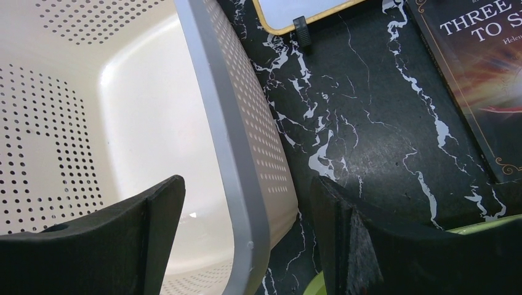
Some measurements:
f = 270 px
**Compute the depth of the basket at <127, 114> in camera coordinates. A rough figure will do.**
40 cm

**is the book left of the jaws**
no

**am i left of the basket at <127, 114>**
no

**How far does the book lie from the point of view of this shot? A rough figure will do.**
26 cm

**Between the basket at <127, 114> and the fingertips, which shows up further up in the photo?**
the basket at <127, 114>

